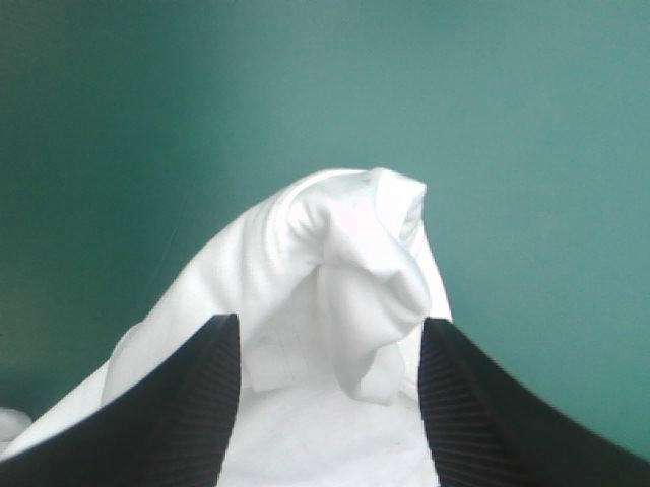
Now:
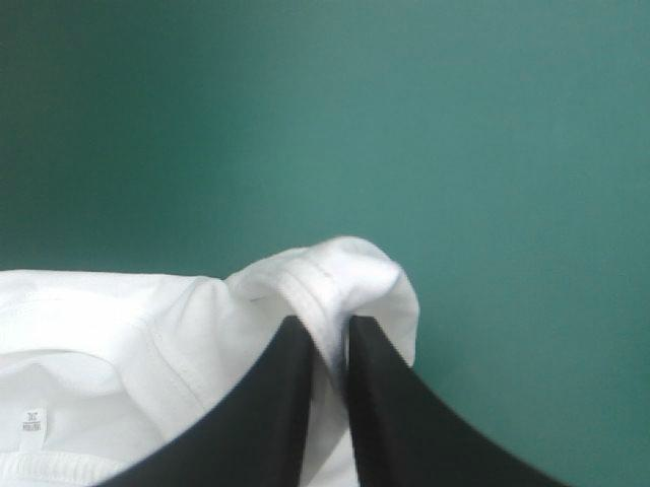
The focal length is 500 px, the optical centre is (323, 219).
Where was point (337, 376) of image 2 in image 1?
moved
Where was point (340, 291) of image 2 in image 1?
moved
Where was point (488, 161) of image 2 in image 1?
out of view
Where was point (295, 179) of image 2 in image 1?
out of view
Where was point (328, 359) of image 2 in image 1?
moved
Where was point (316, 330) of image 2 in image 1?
moved
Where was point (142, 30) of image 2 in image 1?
out of view
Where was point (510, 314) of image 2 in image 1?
[581, 53]
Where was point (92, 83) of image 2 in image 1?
out of view
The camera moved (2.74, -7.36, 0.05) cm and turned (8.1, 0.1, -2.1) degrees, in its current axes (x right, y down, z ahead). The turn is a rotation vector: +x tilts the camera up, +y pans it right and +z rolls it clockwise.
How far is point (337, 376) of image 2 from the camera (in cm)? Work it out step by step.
In image 1: it moved, so can't triangulate
Depth ~ 10.9 cm
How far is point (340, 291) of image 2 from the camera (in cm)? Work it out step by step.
In image 1: it moved, so can't triangulate
Depth ~ 11.6 cm
